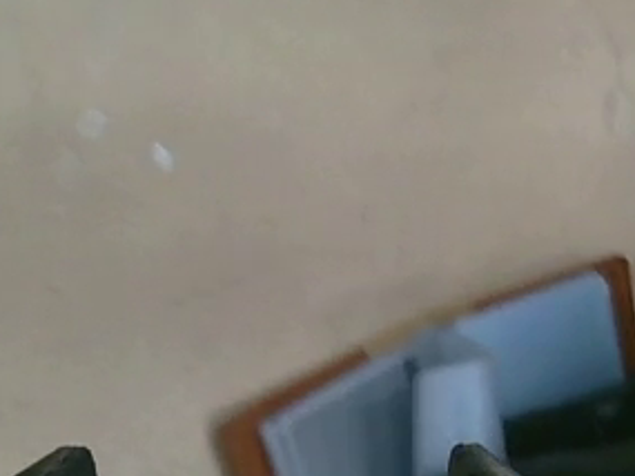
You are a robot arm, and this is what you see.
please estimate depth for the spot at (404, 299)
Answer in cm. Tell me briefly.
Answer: The range from the camera to the spot at (404, 299) is 29.5 cm.
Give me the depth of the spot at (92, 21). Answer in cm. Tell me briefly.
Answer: The spot at (92, 21) is at a depth of 23.9 cm.
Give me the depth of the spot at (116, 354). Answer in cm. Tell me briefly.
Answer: The spot at (116, 354) lies at roughly 24.2 cm from the camera.
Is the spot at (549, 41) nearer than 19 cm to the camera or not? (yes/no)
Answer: No
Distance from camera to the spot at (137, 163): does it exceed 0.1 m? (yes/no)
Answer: Yes
